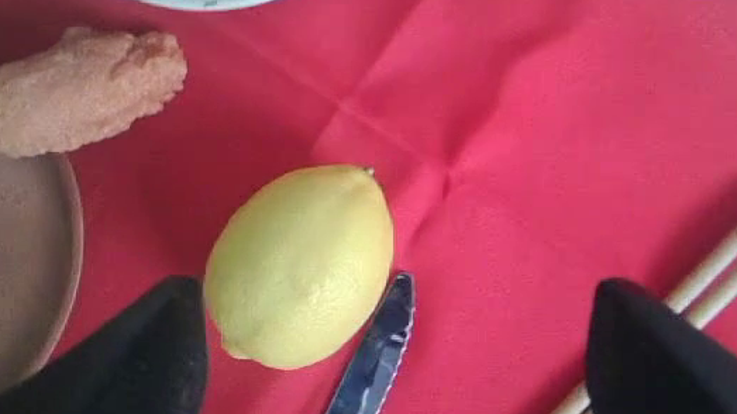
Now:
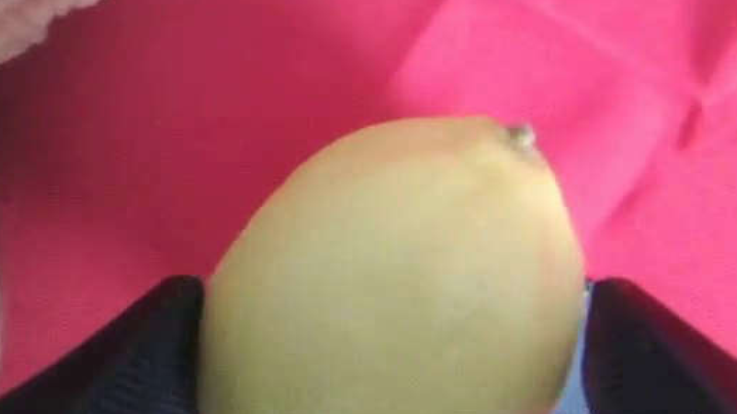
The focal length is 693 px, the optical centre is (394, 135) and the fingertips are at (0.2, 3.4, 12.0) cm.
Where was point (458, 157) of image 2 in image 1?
[342, 177]
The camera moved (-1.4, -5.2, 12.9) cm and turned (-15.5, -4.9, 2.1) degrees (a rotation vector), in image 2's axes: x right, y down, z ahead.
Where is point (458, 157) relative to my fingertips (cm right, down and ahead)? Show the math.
In image 1: (342, 177)
Lens distortion: small
With the camera's turn undone = (342, 177) rotated by (15.5, 4.9, -2.1) degrees = (399, -12)
Parallax in y = -12 - 157 = -169 px
Pixels from centre = -12 - 135 = -147 px
Depth = (focal length · move down - pixels from centre · move ahead) / parallax = (693 · (-5.2) - (-147) · 12.9) / (-169) = (-3603.6 - (-1896.3)) / (-169) = -1707.3 / (-169) = 10.1 cm
Right of the camera = (x - centre x) · depth / focal length = (458 - 394) · 10.1 / 693 = 0.9 cm
Down from the camera = (y - centre y) · depth / focal length = (157 - 135) · 10.1 / 693 = 0.3 cm
From the fingertips = (right, down, depth) - fingertips = (0.9, 0.3, 10.1) - (0.2, 3.4, 12.0) = (0.7, -3.1, -1.9) cm
Is that point where the fingertips would close? no
